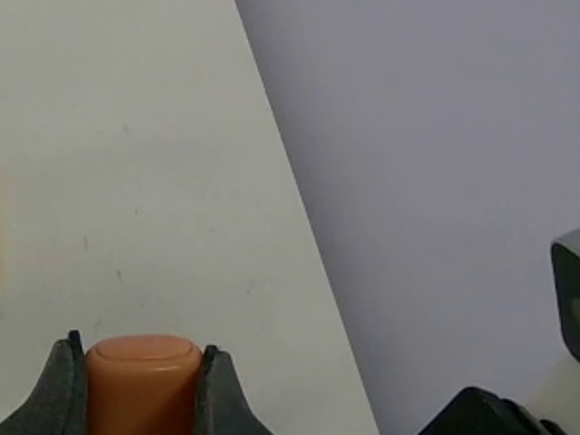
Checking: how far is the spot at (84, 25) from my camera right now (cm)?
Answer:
63.0
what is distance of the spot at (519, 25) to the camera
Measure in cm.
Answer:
69.2
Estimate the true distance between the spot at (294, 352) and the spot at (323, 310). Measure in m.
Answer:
0.070
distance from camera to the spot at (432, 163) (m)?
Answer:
0.749
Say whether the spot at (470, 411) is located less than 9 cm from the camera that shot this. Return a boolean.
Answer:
false
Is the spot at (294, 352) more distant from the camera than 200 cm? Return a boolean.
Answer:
false
